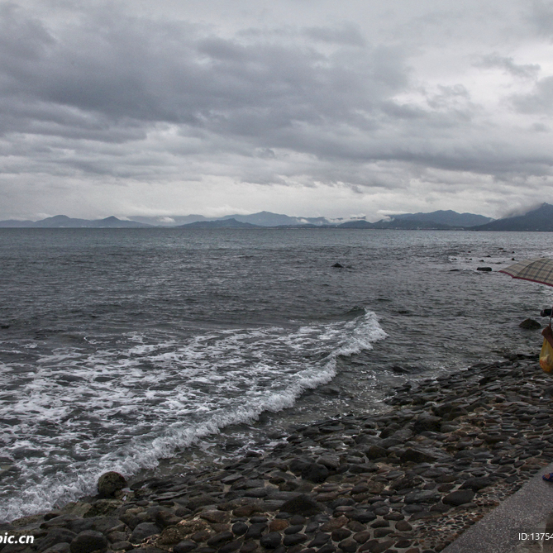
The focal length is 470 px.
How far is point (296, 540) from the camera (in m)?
5.488
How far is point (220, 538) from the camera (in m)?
5.648
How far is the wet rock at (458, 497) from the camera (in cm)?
573.4
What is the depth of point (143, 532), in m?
5.965
